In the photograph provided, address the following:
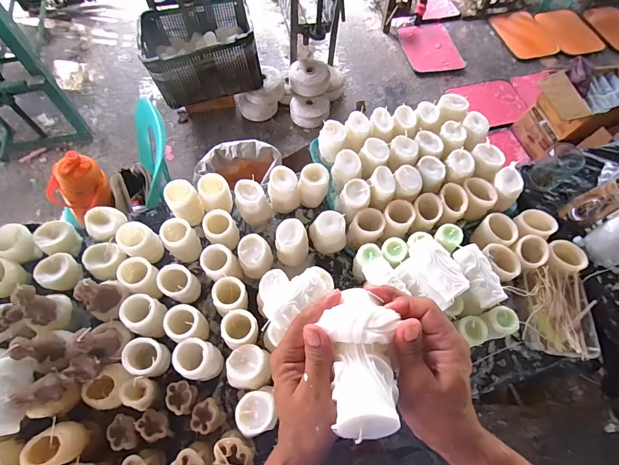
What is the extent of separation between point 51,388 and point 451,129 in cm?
92.4

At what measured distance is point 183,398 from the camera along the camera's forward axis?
1.916 ft

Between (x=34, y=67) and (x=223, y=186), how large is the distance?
131.2 cm

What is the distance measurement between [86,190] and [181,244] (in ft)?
1.544

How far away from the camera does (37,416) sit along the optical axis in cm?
56.4

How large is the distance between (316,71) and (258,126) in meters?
0.404

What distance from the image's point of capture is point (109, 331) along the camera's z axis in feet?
1.983

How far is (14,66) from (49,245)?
1591 mm

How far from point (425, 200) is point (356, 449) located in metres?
0.876

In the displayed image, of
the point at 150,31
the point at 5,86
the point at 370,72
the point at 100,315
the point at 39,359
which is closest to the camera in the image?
the point at 39,359

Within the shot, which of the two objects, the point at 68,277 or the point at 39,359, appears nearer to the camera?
the point at 39,359

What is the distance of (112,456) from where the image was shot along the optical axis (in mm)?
593

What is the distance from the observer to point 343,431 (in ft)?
0.867

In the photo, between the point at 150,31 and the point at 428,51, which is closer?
the point at 150,31

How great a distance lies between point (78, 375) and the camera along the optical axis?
0.552 metres

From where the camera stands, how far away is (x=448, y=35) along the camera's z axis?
2061 mm

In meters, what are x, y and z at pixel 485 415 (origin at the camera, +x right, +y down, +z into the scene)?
(0.659, 0.684, 1.265)

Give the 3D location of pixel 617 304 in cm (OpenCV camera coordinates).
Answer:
(62.5, 14.5, 68.8)

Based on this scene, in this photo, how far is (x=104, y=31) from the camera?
211.9cm

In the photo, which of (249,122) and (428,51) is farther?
(428,51)

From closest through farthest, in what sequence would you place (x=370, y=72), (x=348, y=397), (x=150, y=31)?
(x=348, y=397)
(x=150, y=31)
(x=370, y=72)

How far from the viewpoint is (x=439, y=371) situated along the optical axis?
0.927ft

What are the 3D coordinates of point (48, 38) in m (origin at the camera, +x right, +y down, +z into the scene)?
(-1.596, -1.183, 2.068)
